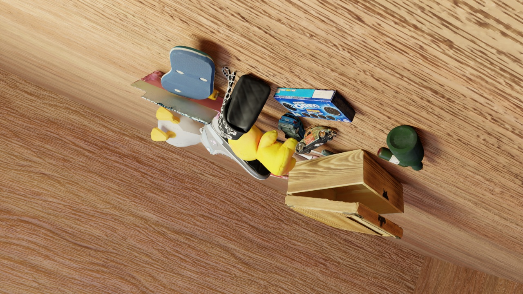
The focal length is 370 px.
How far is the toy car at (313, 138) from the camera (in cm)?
90.0
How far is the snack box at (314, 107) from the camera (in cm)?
73.5
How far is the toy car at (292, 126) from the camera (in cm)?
93.2
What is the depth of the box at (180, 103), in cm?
94.9
